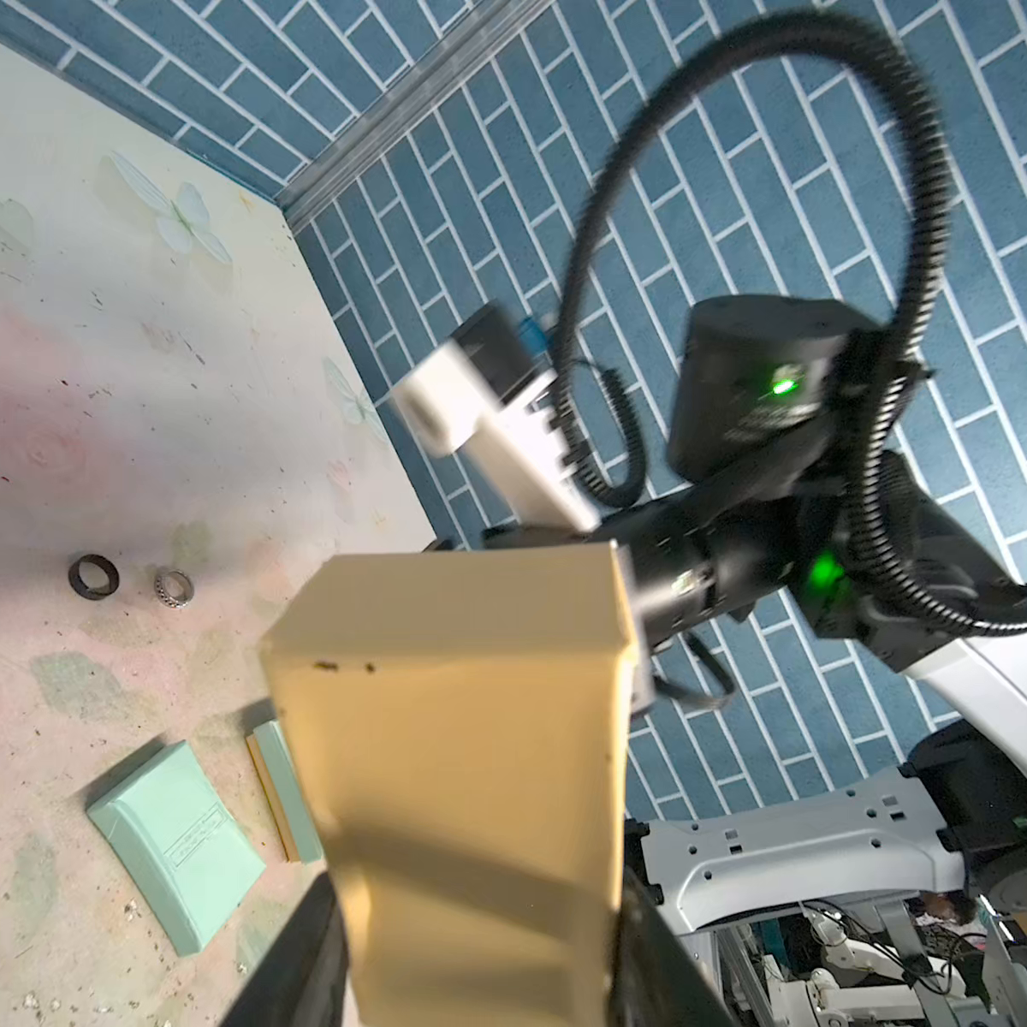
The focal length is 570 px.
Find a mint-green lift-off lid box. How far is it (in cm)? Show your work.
Pixel: (175, 836)
Opposite edges: (133, 772), (227, 919)
Size in pixels = √((227 - 133)² + (919 - 772)²) = 174 px
True size ≈ 8.3 cm
Depth = focal length · true size / size in pixels = 570 · 8.3 / 174 = 27.2 cm
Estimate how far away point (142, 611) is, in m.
0.327
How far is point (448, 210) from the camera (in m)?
0.700
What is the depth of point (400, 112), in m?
0.677
